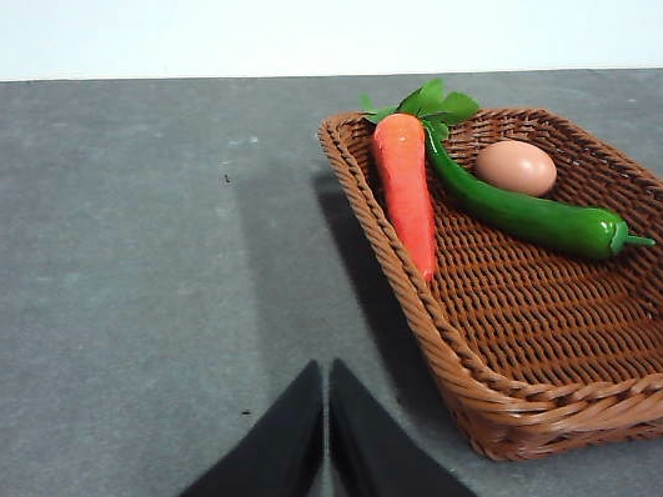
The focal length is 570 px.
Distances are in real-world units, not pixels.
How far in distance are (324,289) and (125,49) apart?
1.537ft

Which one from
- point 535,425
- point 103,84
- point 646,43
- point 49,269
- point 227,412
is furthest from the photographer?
point 646,43

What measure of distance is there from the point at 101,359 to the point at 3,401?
0.153 ft

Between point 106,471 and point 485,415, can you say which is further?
point 106,471

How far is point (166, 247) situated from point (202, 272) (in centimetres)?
4.1

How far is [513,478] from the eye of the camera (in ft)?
0.806

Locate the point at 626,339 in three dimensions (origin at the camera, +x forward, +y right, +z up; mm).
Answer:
(308, 158, -49)

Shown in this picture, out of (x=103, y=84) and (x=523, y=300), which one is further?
(x=103, y=84)

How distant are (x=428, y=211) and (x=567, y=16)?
550 mm

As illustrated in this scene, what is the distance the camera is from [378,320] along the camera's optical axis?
330 millimetres

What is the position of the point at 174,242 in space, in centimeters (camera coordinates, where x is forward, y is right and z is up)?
(38.9, -10.8, 0.4)

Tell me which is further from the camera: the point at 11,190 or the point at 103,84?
the point at 103,84

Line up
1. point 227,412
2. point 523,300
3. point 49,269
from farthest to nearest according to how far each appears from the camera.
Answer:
point 49,269, point 523,300, point 227,412

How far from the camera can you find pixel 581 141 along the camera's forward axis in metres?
0.415

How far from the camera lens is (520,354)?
0.296 meters

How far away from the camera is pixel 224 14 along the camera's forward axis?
0.664 metres

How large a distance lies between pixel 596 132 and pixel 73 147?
517mm

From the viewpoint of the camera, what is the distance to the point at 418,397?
28.1 centimetres

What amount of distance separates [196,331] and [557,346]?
0.637ft

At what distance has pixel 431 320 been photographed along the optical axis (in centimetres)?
23.1

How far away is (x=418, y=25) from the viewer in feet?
2.371

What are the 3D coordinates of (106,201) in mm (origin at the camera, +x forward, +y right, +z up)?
(432, -171, 36)

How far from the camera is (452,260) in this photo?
363 millimetres
